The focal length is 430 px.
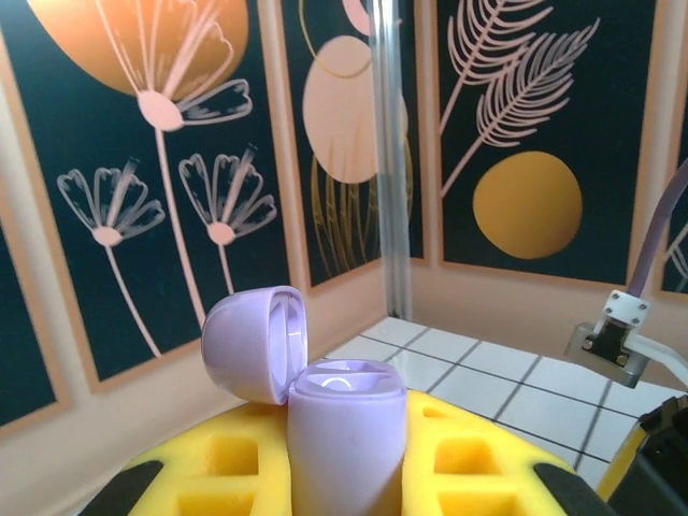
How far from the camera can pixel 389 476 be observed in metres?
0.063

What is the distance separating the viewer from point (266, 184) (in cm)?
63.8

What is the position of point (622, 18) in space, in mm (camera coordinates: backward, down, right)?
(-559, -321, 373)

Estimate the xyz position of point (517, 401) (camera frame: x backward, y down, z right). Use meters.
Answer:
(-0.572, 0.191, 0.238)

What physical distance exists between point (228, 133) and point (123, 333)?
0.953 feet

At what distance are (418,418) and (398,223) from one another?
798mm

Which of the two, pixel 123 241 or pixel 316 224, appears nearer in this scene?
pixel 123 241

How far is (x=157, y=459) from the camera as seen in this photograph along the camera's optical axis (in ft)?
0.209

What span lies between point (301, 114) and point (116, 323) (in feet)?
1.330

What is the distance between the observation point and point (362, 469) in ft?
0.203

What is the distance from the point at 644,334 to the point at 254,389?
2.442ft

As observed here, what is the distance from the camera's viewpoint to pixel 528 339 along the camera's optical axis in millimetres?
757

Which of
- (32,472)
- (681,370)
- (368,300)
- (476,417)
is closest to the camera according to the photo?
(476,417)

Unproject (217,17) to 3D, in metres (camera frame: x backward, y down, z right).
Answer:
(-0.545, -0.314, -0.161)

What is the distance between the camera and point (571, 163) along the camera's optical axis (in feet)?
2.124

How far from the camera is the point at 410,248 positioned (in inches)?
34.73

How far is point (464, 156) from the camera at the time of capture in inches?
29.74

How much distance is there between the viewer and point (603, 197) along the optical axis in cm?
63.1

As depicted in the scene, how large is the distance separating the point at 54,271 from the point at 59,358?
95mm

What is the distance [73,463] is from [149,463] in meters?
0.534

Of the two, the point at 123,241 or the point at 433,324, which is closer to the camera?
the point at 123,241

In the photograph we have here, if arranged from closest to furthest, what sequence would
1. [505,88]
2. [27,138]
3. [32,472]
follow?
1. [27,138]
2. [32,472]
3. [505,88]

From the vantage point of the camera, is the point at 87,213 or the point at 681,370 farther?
the point at 87,213
